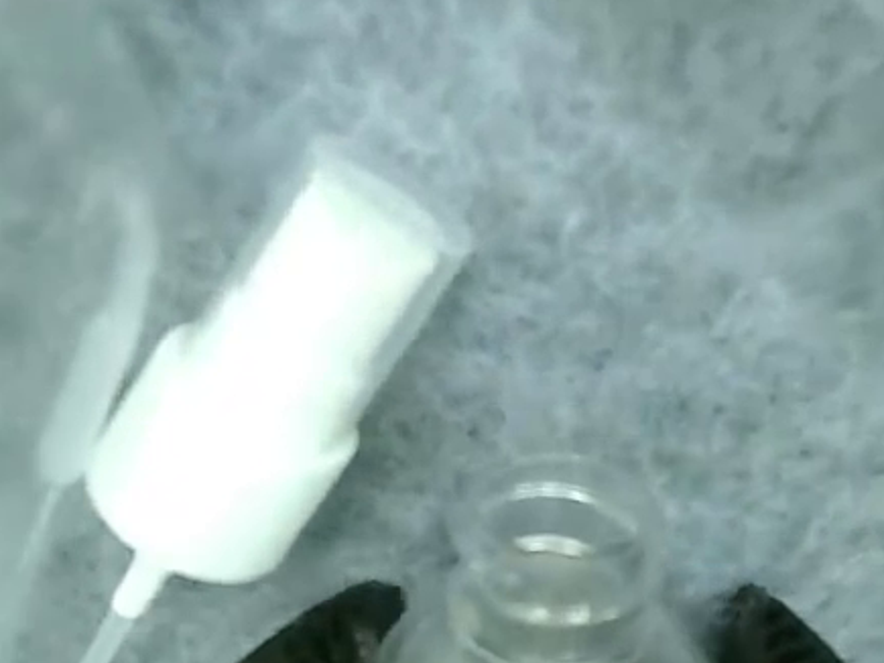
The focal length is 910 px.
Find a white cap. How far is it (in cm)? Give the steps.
Position in the image: (228, 442)
Opposite edges: (167, 337), (350, 459)
Size in the image = √((350 - 167)² + (459 - 337)²) = 220 px
Actual size ≈ 2.1 cm
Depth = focal length · actual size / size in the image = 910 · 2.1 / 220 = 8.7 cm
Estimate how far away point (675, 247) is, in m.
0.094
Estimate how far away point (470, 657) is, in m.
0.103
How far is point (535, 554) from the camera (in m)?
0.103
